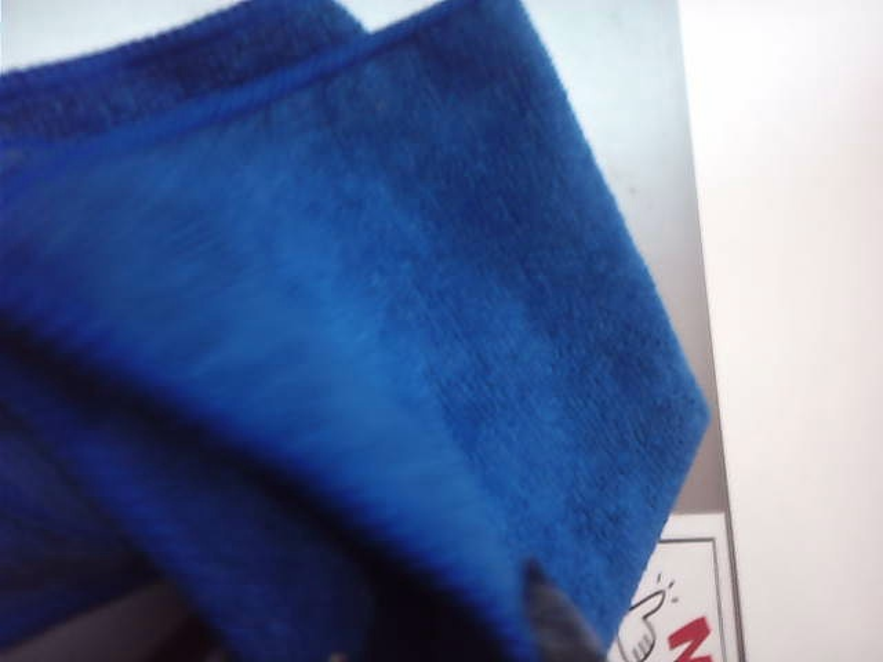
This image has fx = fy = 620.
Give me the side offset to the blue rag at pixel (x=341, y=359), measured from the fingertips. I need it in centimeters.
1.2 cm to the left.

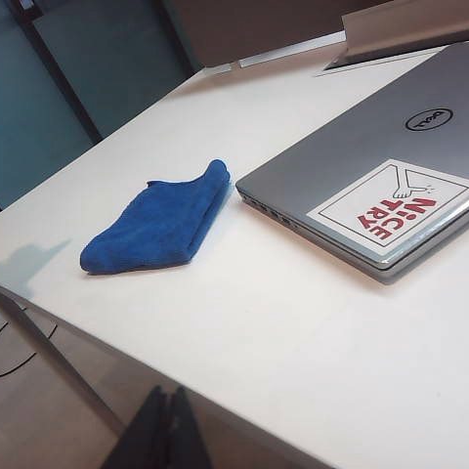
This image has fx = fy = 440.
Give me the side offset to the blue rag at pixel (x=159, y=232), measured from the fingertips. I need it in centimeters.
5.2 cm to the left.

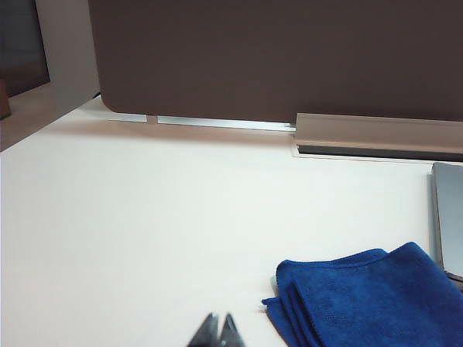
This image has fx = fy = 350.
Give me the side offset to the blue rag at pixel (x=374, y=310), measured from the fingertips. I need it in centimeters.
11.2 cm to the right.

